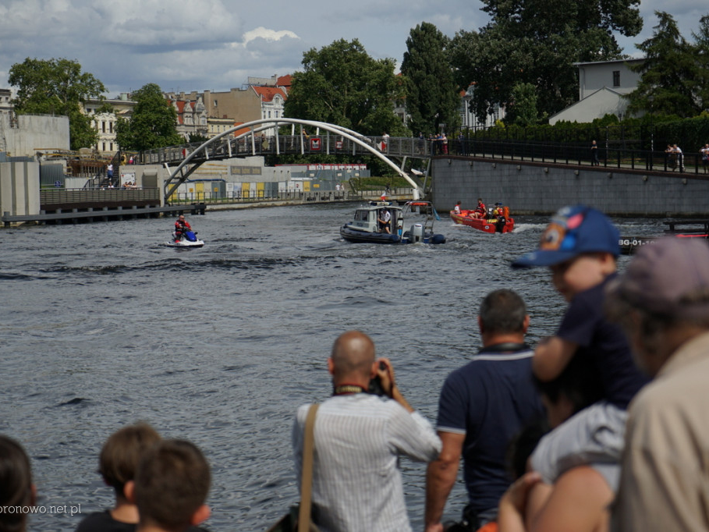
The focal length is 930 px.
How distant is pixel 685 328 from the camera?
7.33 feet

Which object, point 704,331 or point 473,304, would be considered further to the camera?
point 473,304

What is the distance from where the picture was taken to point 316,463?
4.50 m

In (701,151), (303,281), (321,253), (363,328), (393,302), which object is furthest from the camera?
(701,151)

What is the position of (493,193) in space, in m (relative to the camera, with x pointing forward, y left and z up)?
(57.94, -8.60, 4.47)

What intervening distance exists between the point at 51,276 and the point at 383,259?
40.3 ft

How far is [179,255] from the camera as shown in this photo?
38.4 m

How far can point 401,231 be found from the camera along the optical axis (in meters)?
42.0

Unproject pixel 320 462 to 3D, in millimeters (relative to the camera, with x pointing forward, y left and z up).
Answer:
(4483, 161, -942)

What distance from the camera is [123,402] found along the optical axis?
1385 centimetres

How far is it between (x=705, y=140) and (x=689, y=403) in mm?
52403

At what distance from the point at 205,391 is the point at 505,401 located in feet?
33.8

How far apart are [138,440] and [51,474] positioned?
7191 mm

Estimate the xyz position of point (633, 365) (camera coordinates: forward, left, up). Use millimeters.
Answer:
(3042, -908, -323)

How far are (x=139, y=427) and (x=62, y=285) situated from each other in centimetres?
2641

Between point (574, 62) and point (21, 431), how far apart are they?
69.1 meters

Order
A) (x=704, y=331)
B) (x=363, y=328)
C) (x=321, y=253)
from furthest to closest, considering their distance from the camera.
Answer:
(x=321, y=253) → (x=363, y=328) → (x=704, y=331)

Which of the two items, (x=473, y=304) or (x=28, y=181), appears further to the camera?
(x=28, y=181)

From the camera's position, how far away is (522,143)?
5867 cm

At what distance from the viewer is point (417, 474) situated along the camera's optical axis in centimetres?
1040

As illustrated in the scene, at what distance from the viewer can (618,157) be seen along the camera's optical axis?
52168 millimetres

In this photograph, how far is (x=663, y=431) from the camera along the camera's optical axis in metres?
2.07

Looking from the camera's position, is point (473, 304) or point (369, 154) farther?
point (369, 154)
